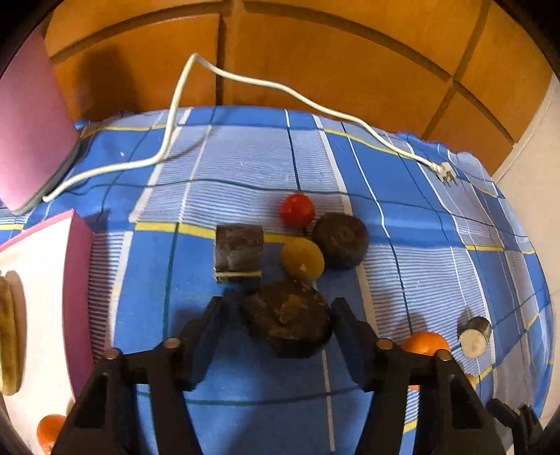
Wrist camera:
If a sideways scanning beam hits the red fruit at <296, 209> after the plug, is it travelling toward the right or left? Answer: left
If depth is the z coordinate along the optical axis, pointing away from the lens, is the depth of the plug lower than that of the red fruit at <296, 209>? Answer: no
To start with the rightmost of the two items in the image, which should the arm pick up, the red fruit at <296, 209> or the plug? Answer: the plug
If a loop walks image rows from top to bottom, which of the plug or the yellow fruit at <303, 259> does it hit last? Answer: the yellow fruit
